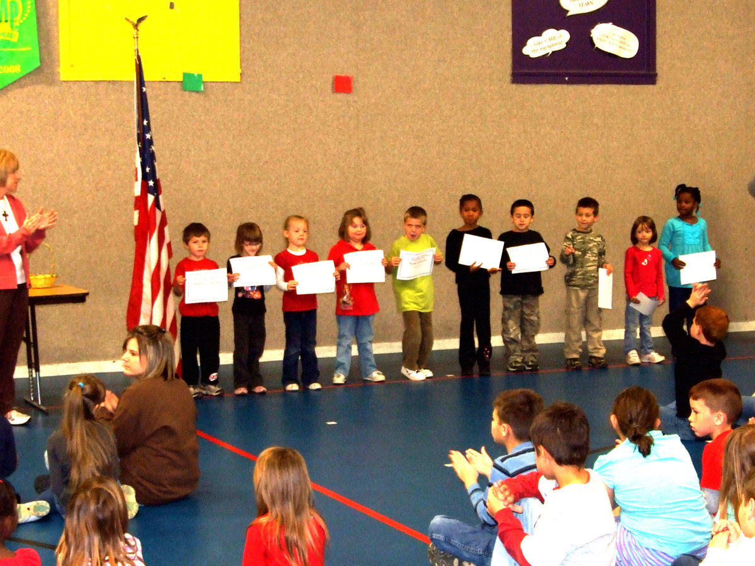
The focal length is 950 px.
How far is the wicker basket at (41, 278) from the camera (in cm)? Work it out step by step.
Edges: (50, 245), (31, 288)
True size ≈ 35.1 cm
Apparent size = √((50 - 31)² + (288 - 245)²) = 47 px
Distance from the camera = focal length × true size / apparent size = 950 × 35.1 / 47 = 709.5 cm
